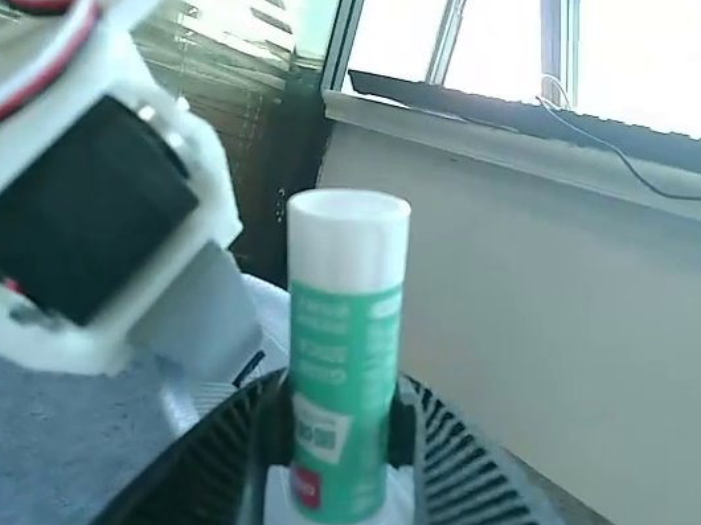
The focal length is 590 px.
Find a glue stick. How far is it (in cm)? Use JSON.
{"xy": [349, 234], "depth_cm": 10.4}
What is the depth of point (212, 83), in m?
0.713
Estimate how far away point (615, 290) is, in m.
0.527
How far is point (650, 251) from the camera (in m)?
0.509
